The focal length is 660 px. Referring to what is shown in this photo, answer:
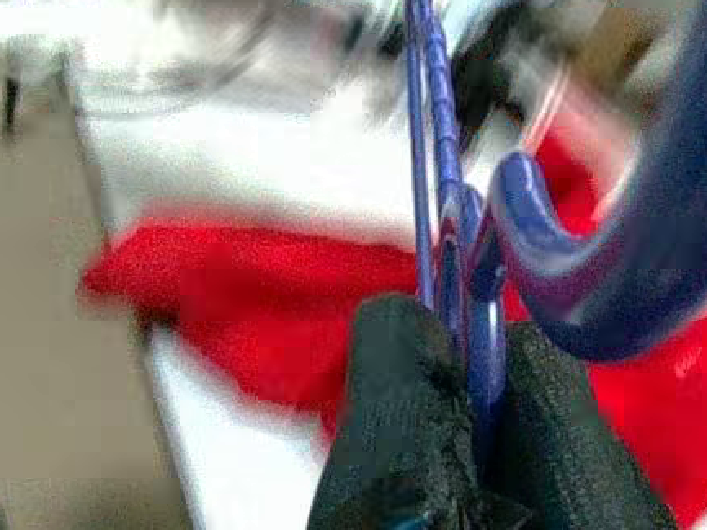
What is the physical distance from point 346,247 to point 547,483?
373 mm

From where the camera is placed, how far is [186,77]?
569mm

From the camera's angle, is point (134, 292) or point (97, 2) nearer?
point (134, 292)

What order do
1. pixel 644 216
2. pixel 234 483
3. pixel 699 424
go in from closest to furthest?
1. pixel 644 216
2. pixel 234 483
3. pixel 699 424

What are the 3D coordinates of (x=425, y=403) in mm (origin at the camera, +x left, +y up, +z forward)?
(-7, -14, 66)

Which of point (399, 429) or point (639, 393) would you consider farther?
point (639, 393)

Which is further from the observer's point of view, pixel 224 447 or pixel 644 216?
pixel 224 447

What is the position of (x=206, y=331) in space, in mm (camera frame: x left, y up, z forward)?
(76, -35, 351)

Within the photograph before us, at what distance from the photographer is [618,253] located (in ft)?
0.164

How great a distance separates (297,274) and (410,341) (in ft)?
1.036

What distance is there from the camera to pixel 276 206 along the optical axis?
0.490 metres

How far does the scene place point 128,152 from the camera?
1.581 ft

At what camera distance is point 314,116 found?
58.1 cm

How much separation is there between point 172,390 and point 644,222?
328 millimetres

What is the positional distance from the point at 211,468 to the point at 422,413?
281mm

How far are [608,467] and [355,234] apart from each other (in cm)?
39.0

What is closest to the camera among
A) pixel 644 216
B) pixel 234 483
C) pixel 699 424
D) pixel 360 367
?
pixel 644 216

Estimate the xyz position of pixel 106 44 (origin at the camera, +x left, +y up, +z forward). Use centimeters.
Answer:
(19.4, 17.4, 54.5)

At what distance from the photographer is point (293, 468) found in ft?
1.098

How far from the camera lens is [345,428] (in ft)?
0.224

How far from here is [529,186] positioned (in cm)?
6.5

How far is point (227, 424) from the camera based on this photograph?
0.342 m
